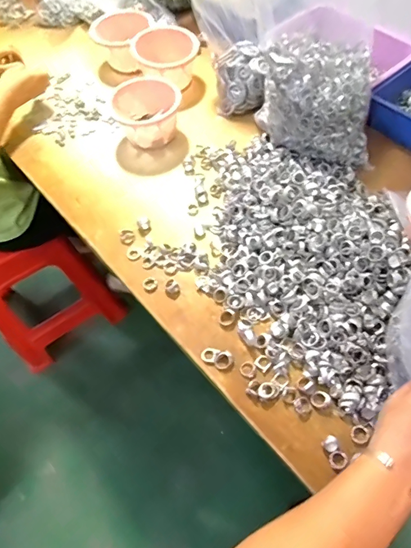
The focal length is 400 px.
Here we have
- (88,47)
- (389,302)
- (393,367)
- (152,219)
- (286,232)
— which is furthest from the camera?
(88,47)

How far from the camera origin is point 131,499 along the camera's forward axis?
1.173 metres

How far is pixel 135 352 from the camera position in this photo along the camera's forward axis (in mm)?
1363

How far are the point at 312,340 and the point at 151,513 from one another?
872mm

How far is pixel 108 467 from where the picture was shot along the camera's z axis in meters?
1.217

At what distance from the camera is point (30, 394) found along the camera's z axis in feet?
4.556

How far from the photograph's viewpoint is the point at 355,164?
78.1 centimetres

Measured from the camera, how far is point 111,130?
3.091ft

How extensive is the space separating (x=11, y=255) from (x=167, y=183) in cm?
56.8

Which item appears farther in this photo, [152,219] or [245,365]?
[152,219]

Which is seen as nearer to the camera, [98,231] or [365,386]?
[365,386]

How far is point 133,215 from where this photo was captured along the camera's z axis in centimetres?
79.4

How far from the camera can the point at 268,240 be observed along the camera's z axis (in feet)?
2.239

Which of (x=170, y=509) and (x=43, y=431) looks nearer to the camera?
(x=170, y=509)

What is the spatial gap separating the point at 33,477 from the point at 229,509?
60.6 centimetres

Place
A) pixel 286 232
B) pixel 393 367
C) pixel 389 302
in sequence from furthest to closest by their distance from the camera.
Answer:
pixel 286 232, pixel 389 302, pixel 393 367

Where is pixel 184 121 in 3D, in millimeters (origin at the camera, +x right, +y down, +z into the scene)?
(-47, -370, 1025)

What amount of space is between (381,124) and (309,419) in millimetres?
615

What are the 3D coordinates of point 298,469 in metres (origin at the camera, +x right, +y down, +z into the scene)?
(0.126, 0.266, 0.522)

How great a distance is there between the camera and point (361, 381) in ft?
1.835

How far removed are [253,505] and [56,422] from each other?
2.218ft

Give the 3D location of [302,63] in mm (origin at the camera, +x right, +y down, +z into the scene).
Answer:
(174, -370, 728)

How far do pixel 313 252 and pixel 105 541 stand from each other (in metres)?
1.024
